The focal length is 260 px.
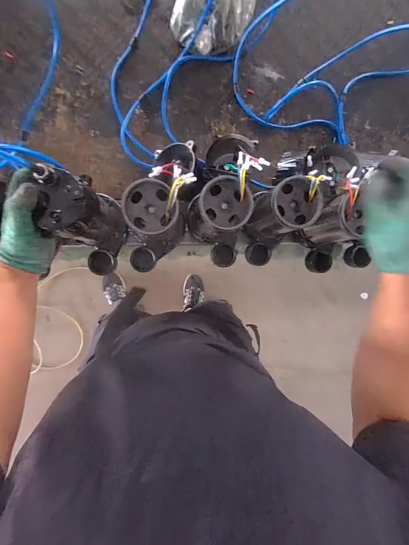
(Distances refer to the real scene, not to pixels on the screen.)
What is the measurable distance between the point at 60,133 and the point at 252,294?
1371mm

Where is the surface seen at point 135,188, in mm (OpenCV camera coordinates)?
(-112, -137, 435)

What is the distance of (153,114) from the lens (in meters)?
0.607

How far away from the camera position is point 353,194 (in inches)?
18.53

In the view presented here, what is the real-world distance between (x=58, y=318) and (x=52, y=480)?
135.8cm

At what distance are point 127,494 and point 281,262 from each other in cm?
153.5

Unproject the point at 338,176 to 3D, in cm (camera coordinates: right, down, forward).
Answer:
(27.2, -19.6, 53.6)

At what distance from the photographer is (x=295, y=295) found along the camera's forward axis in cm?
161.0

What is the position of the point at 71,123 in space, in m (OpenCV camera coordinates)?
(-0.283, -0.319, 0.572)

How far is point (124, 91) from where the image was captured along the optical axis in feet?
1.945

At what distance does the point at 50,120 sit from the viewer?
0.551 metres

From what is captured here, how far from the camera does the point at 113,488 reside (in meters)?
0.178

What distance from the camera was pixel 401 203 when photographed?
0.322m

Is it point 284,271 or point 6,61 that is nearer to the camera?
point 6,61

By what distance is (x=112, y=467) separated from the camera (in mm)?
192

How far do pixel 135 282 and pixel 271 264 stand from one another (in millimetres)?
818

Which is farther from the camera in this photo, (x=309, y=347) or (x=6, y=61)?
(x=309, y=347)

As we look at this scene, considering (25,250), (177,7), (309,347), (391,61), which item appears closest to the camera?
(25,250)

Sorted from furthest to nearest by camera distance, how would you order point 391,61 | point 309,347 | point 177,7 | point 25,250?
1. point 309,347
2. point 391,61
3. point 177,7
4. point 25,250

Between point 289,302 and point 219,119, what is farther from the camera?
point 289,302

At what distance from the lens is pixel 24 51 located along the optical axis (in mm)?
572

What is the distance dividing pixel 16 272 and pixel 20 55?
520mm

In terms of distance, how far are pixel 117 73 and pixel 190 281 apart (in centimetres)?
95.8
